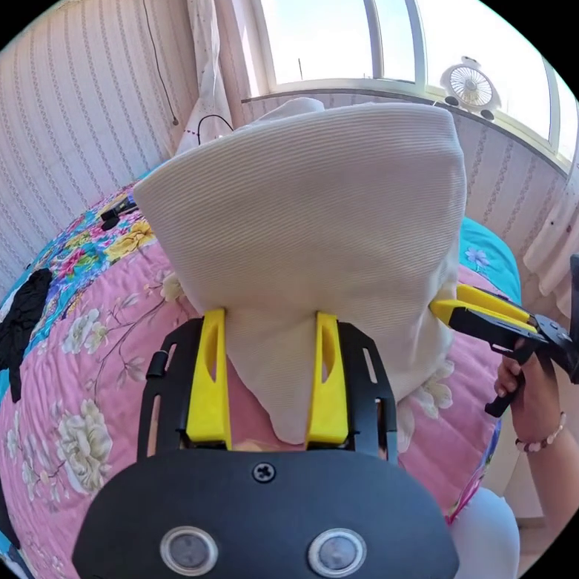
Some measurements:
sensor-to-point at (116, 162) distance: 53.8 inches
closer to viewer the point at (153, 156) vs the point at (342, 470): the point at (342, 470)
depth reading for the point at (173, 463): 1.5 inches
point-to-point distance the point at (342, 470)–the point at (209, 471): 1.4 inches
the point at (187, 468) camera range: 1.5 inches
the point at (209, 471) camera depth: 1.6 inches
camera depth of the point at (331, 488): 1.5 inches
